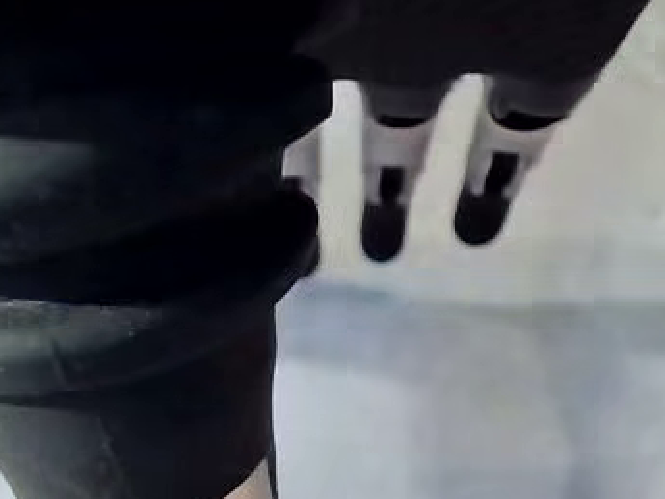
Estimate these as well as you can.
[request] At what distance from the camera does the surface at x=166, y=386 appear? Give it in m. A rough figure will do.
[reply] 0.06 meters
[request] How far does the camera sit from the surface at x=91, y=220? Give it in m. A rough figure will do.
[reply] 0.05 meters
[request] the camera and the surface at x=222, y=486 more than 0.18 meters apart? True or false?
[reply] False
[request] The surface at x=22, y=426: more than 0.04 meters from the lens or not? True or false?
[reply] True
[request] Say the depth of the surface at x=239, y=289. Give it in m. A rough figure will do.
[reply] 0.06 meters
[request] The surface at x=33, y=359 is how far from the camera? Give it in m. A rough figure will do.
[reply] 0.06 meters
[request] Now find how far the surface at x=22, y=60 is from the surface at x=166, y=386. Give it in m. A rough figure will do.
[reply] 0.03 meters
